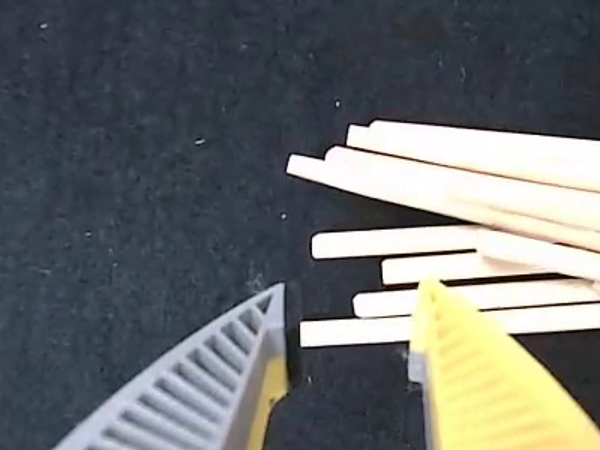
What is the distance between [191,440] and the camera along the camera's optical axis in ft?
0.31

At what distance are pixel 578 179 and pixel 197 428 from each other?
9.6cm

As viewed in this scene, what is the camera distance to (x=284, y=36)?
0.15 metres

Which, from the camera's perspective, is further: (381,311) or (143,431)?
(381,311)

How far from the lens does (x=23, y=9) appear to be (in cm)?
15.5

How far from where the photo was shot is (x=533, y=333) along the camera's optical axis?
15.7 centimetres

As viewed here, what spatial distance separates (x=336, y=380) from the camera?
0.16 metres

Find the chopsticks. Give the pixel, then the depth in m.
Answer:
(572, 224), 0.145 m

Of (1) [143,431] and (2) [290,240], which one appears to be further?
(2) [290,240]

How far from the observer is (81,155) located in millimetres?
158

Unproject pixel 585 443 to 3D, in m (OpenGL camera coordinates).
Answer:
(0.035, -0.027, -0.084)

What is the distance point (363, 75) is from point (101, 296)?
0.08 metres

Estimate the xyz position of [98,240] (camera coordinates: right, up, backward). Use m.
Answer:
(-0.047, -0.004, -0.161)

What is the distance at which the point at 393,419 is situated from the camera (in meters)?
0.16

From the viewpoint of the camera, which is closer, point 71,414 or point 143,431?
point 143,431

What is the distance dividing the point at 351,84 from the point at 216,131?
0.03 metres

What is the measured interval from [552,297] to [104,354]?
105 millimetres

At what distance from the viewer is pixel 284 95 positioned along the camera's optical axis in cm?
15.2
